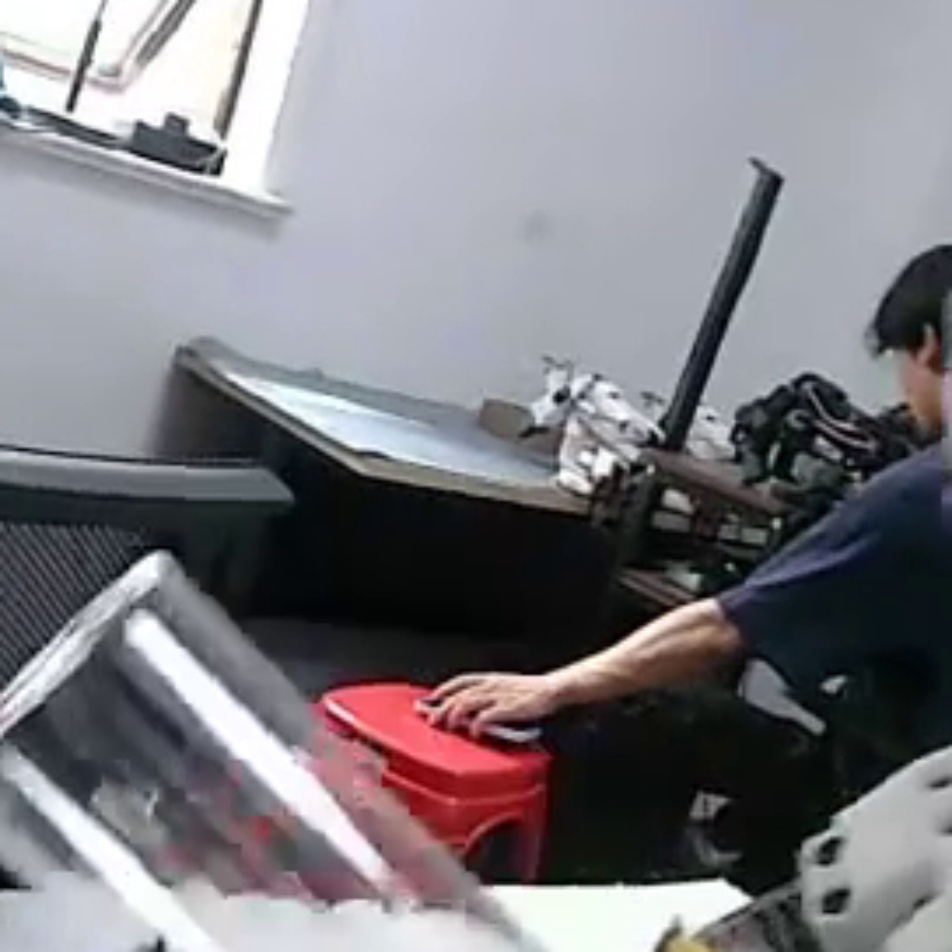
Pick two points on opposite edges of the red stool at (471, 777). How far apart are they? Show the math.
Actual size ≈ 28.0 cm
Edges: (375, 687), (541, 842)
Size in the image = sqrt((541 - 375)^2 + (842 - 687)^2) = 227 px
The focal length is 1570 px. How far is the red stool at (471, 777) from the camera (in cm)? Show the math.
Depth = focal length * actual size / size in the image = 1570 * 28.0 / 227 = 193.7 cm
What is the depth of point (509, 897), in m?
0.787
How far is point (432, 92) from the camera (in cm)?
263.1
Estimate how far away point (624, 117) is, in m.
2.789
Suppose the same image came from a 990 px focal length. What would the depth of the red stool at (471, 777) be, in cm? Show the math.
Depth = focal length * actual size / size in the image = 990 * 28.0 / 227 = 122.1 cm
